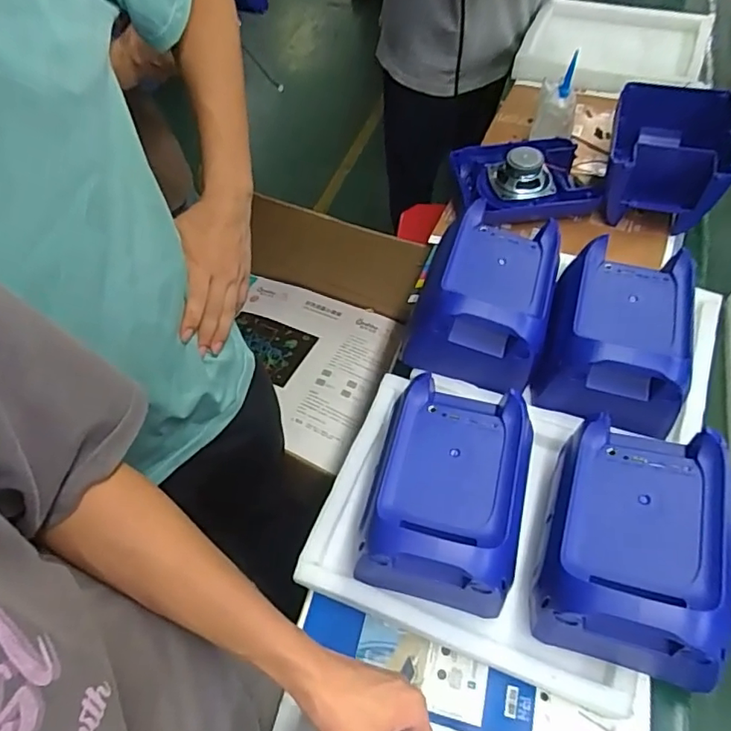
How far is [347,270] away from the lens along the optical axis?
45.07 inches

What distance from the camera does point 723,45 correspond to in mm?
1244

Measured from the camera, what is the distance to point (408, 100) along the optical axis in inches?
51.78

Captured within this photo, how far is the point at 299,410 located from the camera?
1069mm

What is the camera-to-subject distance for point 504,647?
0.532 metres

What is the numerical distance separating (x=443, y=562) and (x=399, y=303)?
71.8cm

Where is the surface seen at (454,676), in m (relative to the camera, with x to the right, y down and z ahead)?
(0.093, 0.325, 0.554)

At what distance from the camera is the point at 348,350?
1.149 metres

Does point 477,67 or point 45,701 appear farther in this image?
point 477,67

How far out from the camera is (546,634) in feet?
1.763

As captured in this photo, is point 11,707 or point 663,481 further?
point 663,481

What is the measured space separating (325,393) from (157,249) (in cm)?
60.0

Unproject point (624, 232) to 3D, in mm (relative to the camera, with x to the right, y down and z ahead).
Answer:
(433, -221, 941)

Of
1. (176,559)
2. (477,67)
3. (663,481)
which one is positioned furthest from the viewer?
(477,67)

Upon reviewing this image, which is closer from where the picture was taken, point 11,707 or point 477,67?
point 11,707

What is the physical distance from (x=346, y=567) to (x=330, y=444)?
44.5 cm

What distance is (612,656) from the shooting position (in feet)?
1.681

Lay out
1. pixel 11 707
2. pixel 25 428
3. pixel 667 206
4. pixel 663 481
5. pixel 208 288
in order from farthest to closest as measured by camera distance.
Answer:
pixel 667 206
pixel 208 288
pixel 663 481
pixel 25 428
pixel 11 707

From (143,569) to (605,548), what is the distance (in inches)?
15.84

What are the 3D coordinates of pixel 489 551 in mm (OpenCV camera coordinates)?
(113, 170, 490)

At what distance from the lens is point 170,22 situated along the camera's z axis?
540 millimetres

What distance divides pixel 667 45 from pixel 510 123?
483 mm

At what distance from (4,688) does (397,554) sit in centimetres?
32.9
